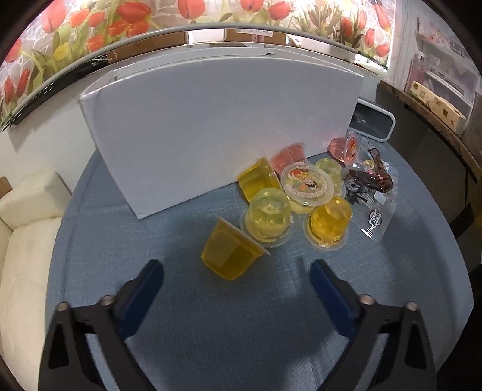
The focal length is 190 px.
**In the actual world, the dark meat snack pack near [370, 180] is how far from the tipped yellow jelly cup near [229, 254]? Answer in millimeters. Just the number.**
184

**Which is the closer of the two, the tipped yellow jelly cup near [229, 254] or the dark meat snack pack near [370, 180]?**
tipped yellow jelly cup

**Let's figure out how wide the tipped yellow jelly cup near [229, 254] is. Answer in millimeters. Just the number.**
33

